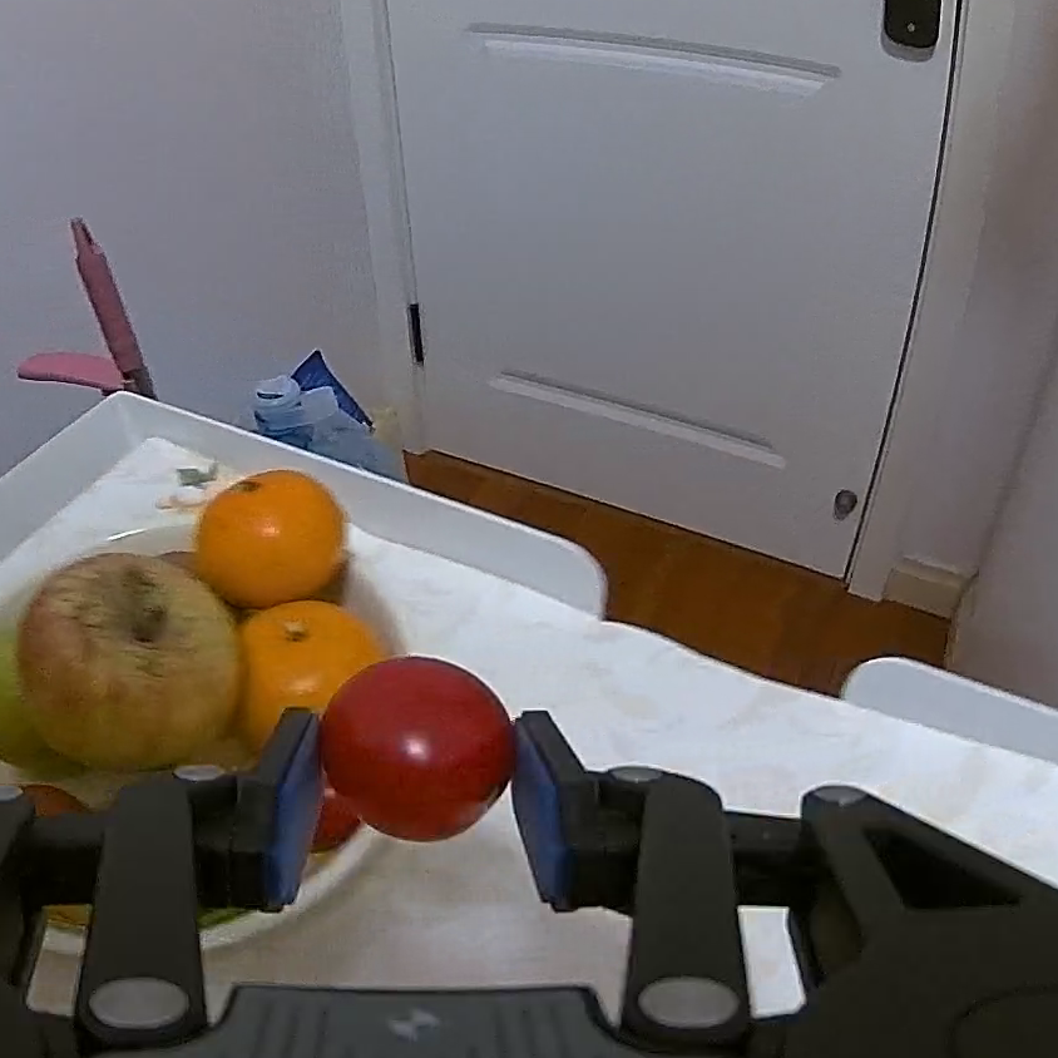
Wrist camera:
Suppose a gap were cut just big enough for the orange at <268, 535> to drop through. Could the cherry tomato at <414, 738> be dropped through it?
Yes
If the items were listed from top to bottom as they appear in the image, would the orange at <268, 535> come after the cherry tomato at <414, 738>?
No
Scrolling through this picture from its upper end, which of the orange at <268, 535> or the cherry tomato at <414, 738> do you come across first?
The orange
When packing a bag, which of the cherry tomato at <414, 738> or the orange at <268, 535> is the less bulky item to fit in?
The cherry tomato
